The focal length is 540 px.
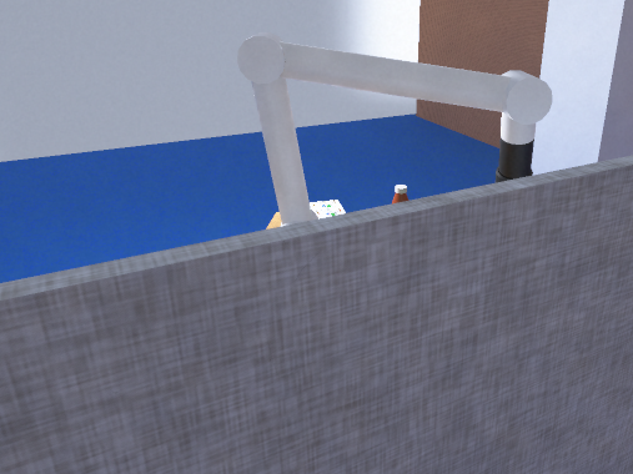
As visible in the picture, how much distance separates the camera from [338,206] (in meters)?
1.279

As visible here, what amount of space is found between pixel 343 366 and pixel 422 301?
0.248 ft

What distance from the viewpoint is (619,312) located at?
527 mm

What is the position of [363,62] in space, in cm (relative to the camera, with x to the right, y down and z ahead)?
(7.1, -26.2, 79.1)

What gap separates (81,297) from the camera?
30.3 cm

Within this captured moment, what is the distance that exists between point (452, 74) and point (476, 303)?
46.1 centimetres

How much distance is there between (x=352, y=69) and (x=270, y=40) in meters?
0.127

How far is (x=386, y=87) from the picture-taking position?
79.8 centimetres

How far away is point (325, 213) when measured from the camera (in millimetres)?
1241

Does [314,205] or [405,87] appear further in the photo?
[314,205]

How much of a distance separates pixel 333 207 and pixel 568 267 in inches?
32.89

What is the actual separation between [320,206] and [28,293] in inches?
39.68

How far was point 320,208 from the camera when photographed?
1.269 meters

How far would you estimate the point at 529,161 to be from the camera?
84.0cm

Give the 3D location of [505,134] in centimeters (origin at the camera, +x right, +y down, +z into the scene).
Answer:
(29.9, -16.3, 81.7)

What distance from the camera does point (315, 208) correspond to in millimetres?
1270

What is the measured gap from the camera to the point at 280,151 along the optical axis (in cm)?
87.4

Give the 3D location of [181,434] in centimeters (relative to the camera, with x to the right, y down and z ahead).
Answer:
(-8.4, 12.5, 36.3)

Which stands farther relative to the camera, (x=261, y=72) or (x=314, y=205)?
(x=314, y=205)

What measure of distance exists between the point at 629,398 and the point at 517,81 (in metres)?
0.446
